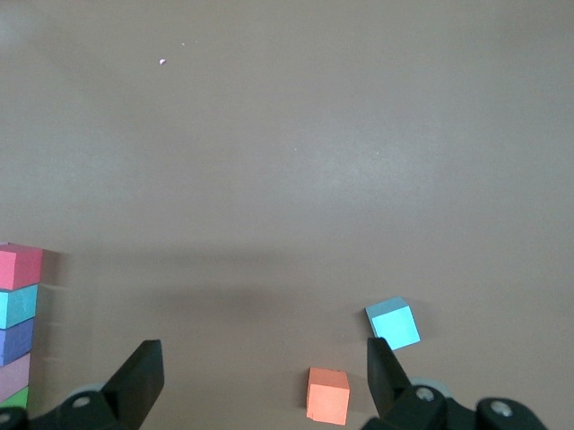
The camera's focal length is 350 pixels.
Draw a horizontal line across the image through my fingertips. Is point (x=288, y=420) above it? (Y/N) N
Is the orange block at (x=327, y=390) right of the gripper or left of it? right
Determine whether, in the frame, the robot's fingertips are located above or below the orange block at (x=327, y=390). above
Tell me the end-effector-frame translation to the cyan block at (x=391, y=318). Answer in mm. right 172mm; down 140mm; forward 356mm
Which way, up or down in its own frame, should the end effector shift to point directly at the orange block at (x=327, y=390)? down
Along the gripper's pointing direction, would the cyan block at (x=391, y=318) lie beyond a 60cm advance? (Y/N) N
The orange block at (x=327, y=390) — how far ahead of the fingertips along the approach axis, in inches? ~14.0in
